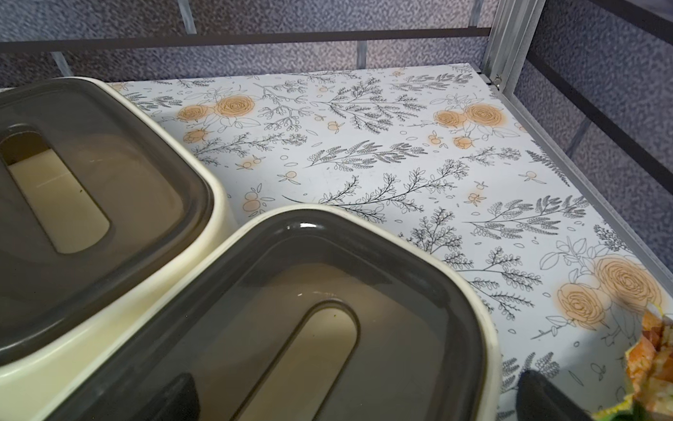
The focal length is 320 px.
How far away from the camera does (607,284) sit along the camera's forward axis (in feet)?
0.671

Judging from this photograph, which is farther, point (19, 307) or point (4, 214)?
point (4, 214)

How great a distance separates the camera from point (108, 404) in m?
0.106

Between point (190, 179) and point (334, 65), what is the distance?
1.117 ft

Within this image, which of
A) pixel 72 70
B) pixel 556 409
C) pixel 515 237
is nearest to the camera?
pixel 556 409

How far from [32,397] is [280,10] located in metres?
0.405

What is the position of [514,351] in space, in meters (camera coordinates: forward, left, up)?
(0.178, -0.101, -0.074)

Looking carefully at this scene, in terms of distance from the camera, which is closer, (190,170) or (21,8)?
(190,170)

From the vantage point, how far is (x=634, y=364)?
14.8 centimetres

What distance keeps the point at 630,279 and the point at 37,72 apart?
623 mm

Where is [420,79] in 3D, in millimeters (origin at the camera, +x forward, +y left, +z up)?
(393, -105, 151)

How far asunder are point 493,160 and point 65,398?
1.015 ft

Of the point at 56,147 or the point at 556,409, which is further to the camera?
the point at 56,147

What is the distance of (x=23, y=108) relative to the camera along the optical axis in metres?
0.214

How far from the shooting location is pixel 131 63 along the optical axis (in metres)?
0.415

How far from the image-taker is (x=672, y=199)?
0.258 m

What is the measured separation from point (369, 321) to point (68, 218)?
149mm

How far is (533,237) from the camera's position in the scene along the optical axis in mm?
231

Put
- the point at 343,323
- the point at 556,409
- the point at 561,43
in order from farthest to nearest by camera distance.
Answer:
the point at 561,43
the point at 343,323
the point at 556,409

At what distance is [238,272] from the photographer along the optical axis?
0.134 metres

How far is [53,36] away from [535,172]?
1.754ft

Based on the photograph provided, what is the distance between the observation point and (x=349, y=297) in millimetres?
129

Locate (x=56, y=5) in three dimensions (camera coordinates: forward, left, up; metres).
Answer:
(0.367, 0.305, 0.209)
